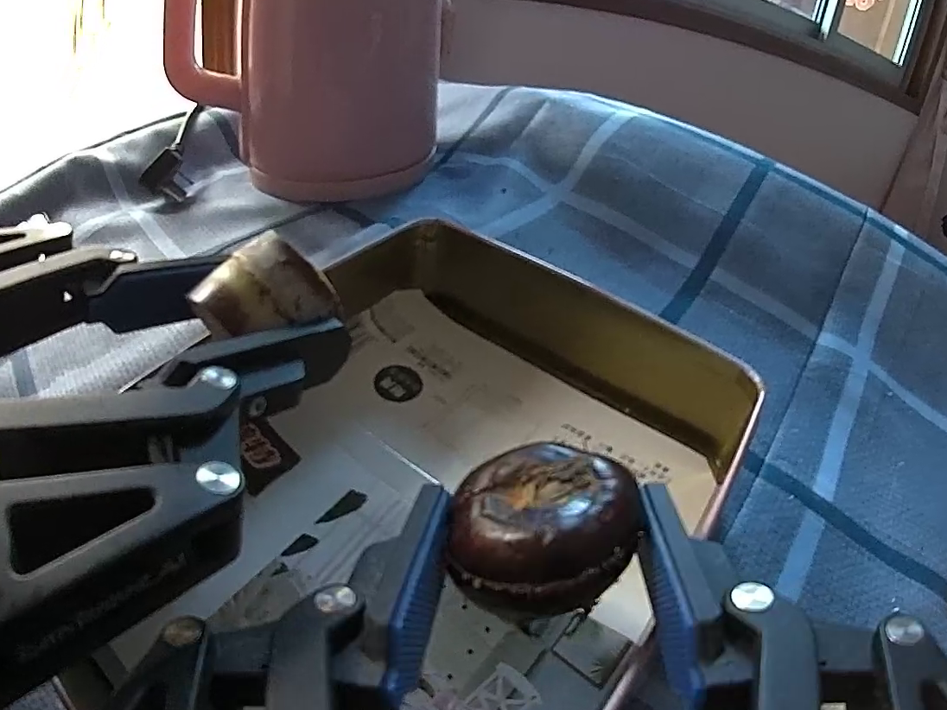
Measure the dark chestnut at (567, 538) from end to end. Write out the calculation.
True size ≈ 3.8 cm
Edge pixels: (451, 509), (633, 555)
Size in pixels = √((633 − 451)² + (555 − 509)²) = 188 px
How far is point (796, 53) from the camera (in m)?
1.246
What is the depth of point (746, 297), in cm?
27.8
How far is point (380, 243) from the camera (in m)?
0.192
